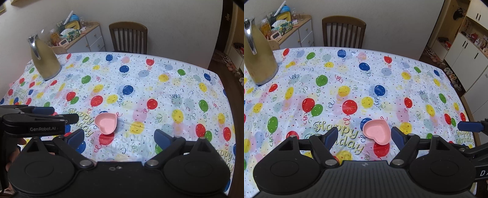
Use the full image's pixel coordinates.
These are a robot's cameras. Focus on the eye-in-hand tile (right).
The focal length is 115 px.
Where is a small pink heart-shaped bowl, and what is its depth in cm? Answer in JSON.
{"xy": [376, 132], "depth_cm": 29.8}
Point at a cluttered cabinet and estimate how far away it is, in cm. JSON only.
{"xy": [294, 30], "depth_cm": 60.1}
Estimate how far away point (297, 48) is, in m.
0.454
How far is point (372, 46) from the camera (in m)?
1.145
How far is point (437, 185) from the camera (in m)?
0.035
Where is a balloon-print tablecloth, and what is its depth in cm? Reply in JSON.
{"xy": [351, 85], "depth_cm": 38.0}
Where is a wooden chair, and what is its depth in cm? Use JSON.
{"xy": [344, 20], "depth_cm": 84.6}
